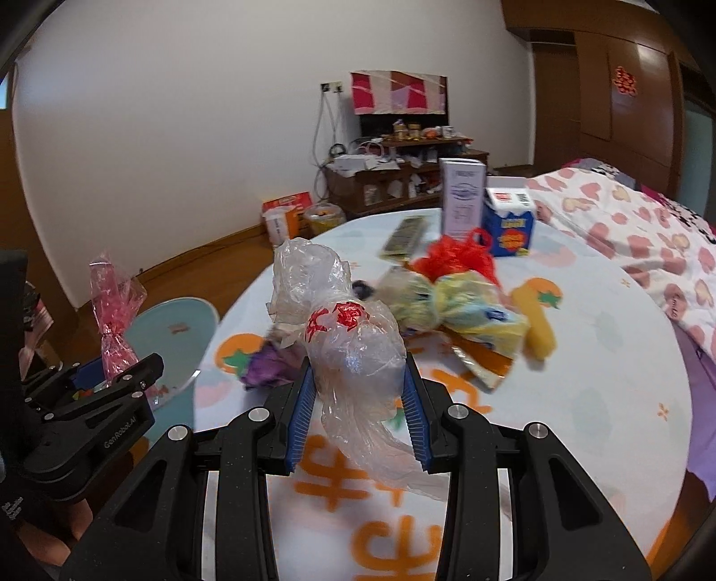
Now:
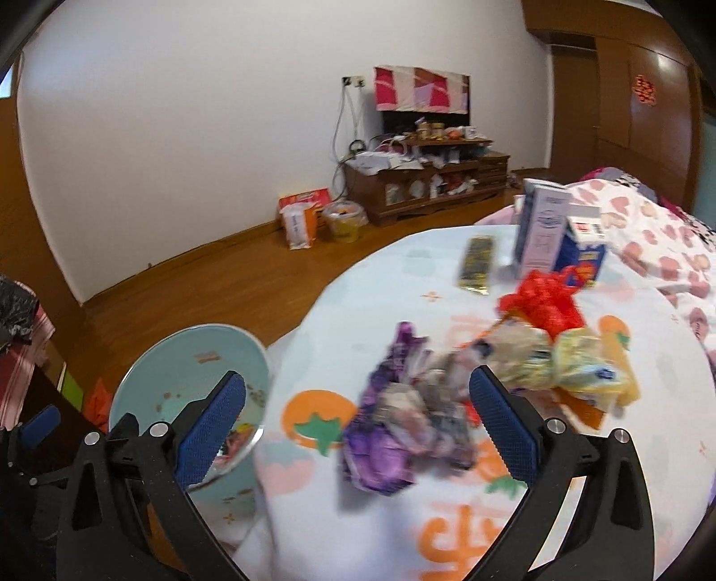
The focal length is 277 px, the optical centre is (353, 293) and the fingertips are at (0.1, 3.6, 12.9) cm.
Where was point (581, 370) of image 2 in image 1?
[464, 310]
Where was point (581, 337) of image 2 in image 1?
[467, 280]
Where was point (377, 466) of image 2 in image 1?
[261, 372]
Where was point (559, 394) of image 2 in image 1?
[449, 336]
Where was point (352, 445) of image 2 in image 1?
[252, 363]
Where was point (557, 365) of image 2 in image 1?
[435, 304]
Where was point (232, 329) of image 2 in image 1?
[196, 300]
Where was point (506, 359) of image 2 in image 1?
[390, 301]
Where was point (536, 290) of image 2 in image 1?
[441, 251]
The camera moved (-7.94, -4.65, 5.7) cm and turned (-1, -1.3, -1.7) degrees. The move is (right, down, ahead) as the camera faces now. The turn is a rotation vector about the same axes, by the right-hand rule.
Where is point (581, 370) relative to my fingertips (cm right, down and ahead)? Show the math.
Match in image 1: (464, 310)
Lens distortion: too large to triangulate
Depth ≈ 15.1 cm
Right of the camera ≈ 17.3 cm
Down from the camera ≈ 5.9 cm
From the fingertips = (right, down, depth) - fingertips = (17.3, 5.9, 15.1) - (0.1, 3.6, 12.9) = (17.2, 2.3, 2.2) cm
If I closed now, would that point be between the fingertips? no
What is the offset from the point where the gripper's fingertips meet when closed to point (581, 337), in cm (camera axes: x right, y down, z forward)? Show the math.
Match in image 1: (467, 280)
Lens distortion: too large to triangulate
Depth ≈ 16.0 cm
Right of the camera ≈ 17.8 cm
Down from the camera ≈ 3.4 cm
From the fingertips = (right, down, depth) - fingertips = (17.8, 3.4, 16.0) - (0.1, 3.6, 12.9) = (17.7, -0.2, 3.1) cm
If I closed now, would that point be between the fingertips? no
